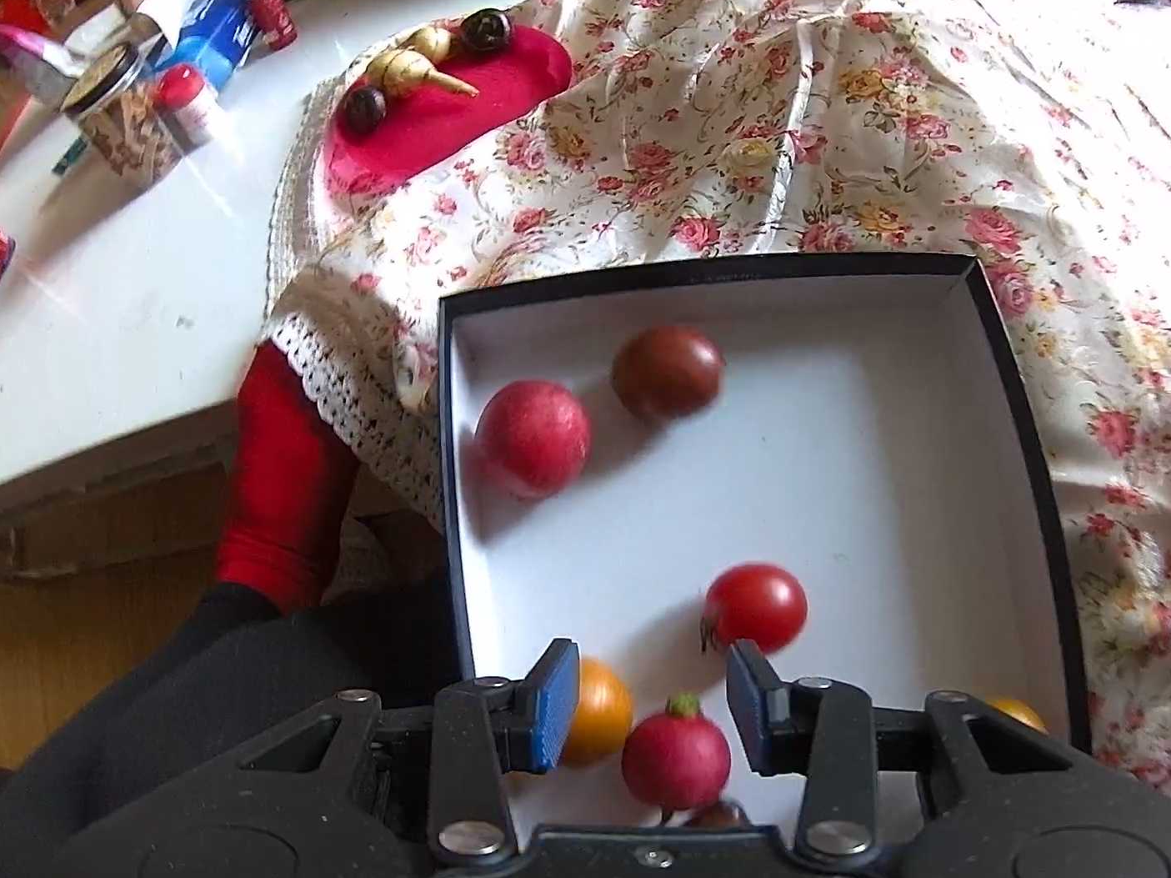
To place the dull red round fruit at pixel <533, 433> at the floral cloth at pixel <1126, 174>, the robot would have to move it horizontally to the right in the image.
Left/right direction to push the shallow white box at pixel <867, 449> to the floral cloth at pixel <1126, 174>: right.
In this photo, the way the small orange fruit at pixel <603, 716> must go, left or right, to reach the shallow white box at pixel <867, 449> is right.
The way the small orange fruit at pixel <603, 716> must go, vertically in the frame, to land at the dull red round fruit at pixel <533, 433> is up.
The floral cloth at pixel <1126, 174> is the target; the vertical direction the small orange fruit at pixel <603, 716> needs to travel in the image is up.
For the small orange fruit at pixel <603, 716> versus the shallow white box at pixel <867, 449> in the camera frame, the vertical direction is down.
